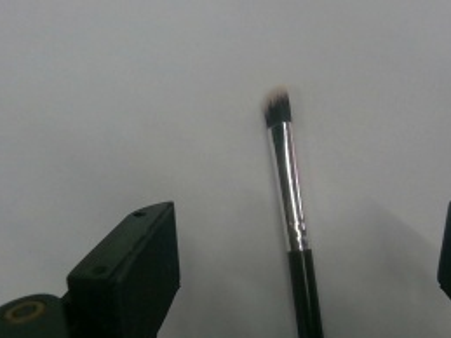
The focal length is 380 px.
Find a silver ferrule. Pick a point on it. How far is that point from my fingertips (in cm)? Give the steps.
Where the fingertips would meet: at (304, 230), depth ≈ 11.2 cm
Silver ferrule: at (279, 133), depth ≈ 12.5 cm
Forward = object depth - fingertip depth = 12.5 - 11.2 = 1.3 cm
Right of the fingertips ≈ -0.7 cm
Down from the fingertips ≈ -3.1 cm
Straight-line distance = sqrt(forward^2 + right^2 + down^2) = sqrt(1.3^2 + (-0.7)^2 + (-3.1)^2) = 3.4 cm
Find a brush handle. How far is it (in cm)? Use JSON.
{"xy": [298, 256], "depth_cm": 11.7}
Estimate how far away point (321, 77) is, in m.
0.13
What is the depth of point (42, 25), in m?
0.13
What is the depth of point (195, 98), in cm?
12.8
